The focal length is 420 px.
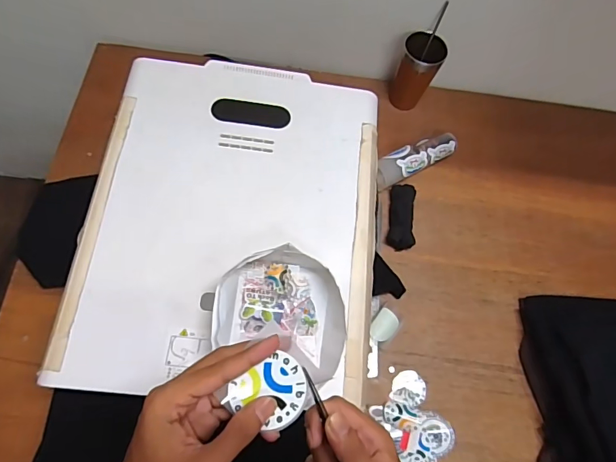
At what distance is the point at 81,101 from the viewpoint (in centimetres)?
85.1

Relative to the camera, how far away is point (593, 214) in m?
0.85

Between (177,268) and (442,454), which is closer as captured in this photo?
(177,268)

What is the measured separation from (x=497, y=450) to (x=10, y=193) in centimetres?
174.5

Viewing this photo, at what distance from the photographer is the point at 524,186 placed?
0.89 meters

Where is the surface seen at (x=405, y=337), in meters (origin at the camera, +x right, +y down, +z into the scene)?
(0.170, 0.185, 0.734)

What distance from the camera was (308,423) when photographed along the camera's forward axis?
334mm

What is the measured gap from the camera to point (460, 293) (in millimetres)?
782

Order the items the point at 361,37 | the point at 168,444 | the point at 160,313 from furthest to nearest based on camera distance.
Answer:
the point at 361,37, the point at 160,313, the point at 168,444

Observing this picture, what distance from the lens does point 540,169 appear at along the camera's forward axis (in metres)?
0.90

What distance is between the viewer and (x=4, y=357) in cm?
66.0

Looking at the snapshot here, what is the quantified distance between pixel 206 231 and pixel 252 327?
156mm

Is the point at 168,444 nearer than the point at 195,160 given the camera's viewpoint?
Yes

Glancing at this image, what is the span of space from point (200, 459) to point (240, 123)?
49.4 cm

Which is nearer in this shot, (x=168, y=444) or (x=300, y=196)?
(x=168, y=444)

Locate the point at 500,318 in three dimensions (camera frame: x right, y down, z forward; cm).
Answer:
(35.2, 16.1, 77.3)

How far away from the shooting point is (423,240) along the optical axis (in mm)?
807

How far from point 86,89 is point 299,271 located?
62.8 centimetres

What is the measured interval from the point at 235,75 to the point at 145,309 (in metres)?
0.40

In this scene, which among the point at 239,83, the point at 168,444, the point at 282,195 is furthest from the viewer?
the point at 239,83

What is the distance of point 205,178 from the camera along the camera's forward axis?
24.62 inches

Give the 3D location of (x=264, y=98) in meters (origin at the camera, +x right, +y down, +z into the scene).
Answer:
(-0.069, -0.212, 0.683)

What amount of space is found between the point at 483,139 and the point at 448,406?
1.811ft
